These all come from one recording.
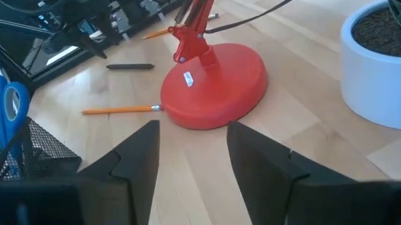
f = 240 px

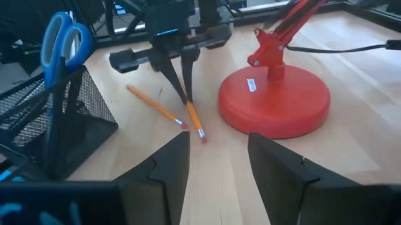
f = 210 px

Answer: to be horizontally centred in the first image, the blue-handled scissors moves right.
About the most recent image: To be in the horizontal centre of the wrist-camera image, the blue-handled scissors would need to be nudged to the right.
